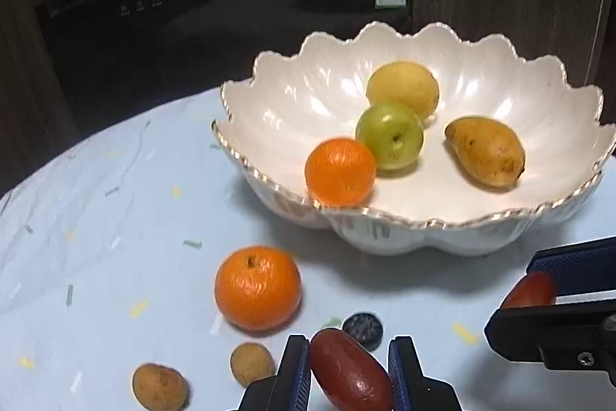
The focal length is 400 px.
With a gradient filter shading the lower part of the frame, which of the orange at (258, 290) or the dark red oblong fruit at (344, 369) receives heavier shading?
A. the dark red oblong fruit
B. the orange
A.
A robot must accept the correct claim about distance to the camera. Which does it accept: the dark red oblong fruit at (344, 369) is nearer or the green apple is nearer?
A. the green apple is nearer
B. the dark red oblong fruit is nearer
B.
To line the orange at (258, 290) up horizontally with the green apple in the image, which way should it slide, right or left?
A. left
B. right
B.
Would a depth camera at this viewpoint give the dark red oblong fruit at (344, 369) a lesser depth reading than the green apple?
A. yes
B. no
A.
Supposing the image were spun a quarter turn twice, would the orange at (258, 290) lie to the left or right of the green apple?
A. left
B. right
B.
If the photo were a map with north at the top, would the orange at (258, 290) be north of the green apple?
A. no
B. yes
A.
